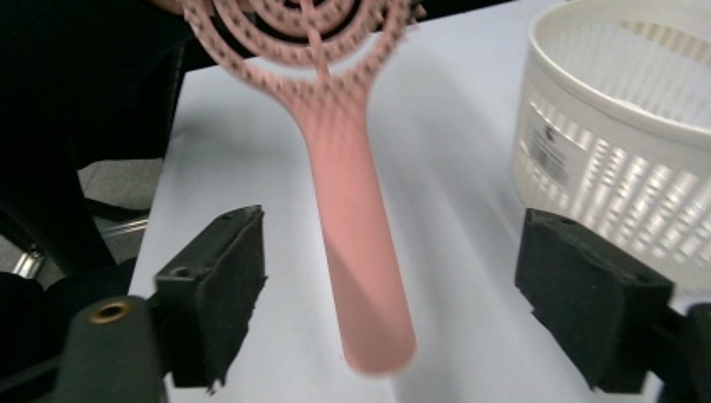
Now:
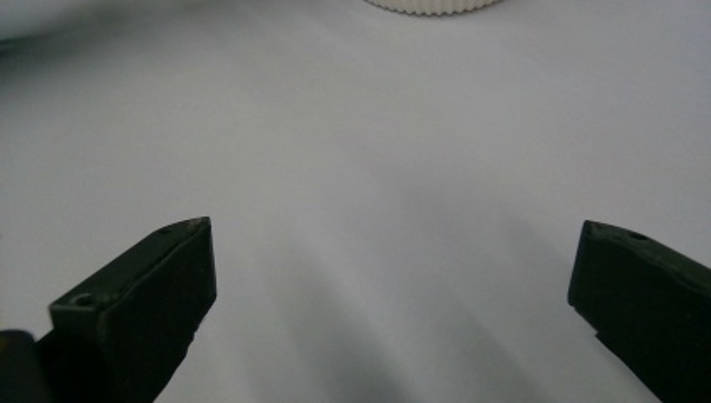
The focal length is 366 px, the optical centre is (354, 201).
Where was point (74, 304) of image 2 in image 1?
on the gripper
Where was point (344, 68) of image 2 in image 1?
[479, 323]
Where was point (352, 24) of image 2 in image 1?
[504, 248]
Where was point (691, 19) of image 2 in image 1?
out of view
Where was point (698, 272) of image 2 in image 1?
on the gripper
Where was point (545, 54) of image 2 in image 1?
out of view
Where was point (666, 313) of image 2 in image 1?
on the gripper
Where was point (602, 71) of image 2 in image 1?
out of view
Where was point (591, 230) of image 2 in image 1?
on the gripper
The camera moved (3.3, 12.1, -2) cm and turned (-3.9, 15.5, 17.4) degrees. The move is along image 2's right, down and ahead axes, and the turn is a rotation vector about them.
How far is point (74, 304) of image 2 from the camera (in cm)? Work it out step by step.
In image 1: it moves with the camera, so can't triangulate
Estimated depth ≈ 5.4 cm
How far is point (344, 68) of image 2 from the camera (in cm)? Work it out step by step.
In image 1: (479, 323)
Lens distortion: small
Corrected for the turn = (479, 323) rotated by (3.9, -15.5, -17.4) degrees = (400, 264)
Shift in y = 264 - 68 = 196 px
Pixels from centre = 264 - 201 = 63 px
Depth = (focal length · move down - pixels from centre · move ahead) / shift = (366 · 12.1 - 63 · (-2)) / 196 = (4428.6 - (-126)) / 196 = 4554.6 / 196 = 23.2 cm
